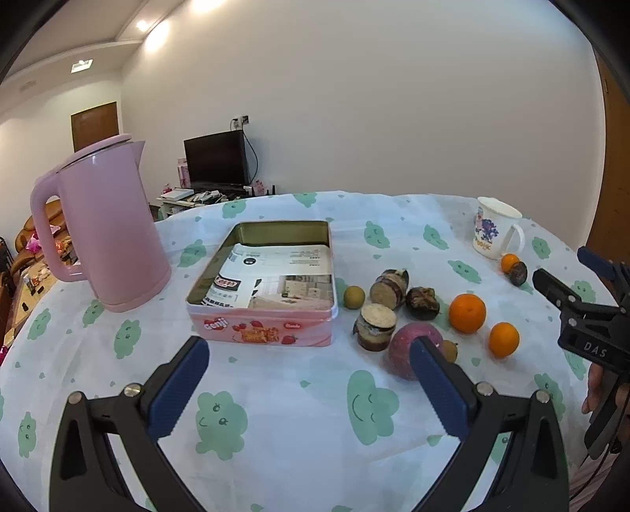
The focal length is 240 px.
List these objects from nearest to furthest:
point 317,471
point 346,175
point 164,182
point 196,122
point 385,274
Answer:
point 317,471 < point 385,274 < point 346,175 < point 196,122 < point 164,182

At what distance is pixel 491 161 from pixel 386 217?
1116 mm

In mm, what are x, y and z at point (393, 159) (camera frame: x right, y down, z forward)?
(492, -640, 1241)

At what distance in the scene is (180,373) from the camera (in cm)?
7.8

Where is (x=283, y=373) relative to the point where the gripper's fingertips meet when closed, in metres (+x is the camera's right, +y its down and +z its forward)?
(-0.023, 0.060, 0.075)

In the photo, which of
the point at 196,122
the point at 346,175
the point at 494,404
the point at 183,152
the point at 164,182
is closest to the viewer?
the point at 494,404

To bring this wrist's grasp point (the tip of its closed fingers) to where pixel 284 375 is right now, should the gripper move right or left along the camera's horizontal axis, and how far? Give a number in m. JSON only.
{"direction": "left", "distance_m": 0.022}

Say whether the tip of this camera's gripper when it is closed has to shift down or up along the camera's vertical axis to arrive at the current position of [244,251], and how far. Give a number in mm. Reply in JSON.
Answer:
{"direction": "up", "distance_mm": 63}

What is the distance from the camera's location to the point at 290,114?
1390 millimetres

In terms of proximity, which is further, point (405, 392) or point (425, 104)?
point (425, 104)

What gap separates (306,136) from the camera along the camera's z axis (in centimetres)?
142.4

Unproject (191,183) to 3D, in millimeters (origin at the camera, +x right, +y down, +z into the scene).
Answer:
(-1128, -826, 2022)

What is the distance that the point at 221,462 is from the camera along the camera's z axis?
5.06 inches

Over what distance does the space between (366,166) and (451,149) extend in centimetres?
53.1

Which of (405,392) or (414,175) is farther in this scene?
(414,175)

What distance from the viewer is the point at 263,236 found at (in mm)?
389

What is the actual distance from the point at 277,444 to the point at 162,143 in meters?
3.146

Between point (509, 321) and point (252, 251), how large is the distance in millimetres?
402

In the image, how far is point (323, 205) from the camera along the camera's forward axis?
42.8 centimetres

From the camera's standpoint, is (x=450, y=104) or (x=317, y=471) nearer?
(x=317, y=471)

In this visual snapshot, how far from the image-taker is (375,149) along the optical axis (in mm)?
1261

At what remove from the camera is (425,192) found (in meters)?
1.239

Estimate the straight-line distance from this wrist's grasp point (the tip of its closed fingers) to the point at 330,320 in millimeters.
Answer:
85

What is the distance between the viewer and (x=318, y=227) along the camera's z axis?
1.229 feet

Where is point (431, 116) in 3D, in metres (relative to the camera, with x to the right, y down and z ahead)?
(0.673, -0.841, 0.999)

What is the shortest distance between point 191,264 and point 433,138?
1.335 meters

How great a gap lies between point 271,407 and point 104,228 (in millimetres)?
281
